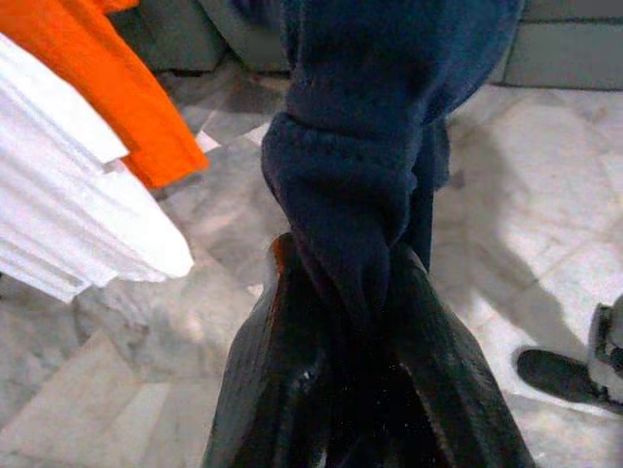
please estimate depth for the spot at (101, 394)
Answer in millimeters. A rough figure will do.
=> 829 mm.
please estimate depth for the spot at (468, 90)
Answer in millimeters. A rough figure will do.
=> 72 mm.
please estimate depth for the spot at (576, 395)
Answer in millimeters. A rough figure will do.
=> 616 mm.
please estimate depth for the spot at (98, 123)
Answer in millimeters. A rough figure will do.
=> 654 mm.
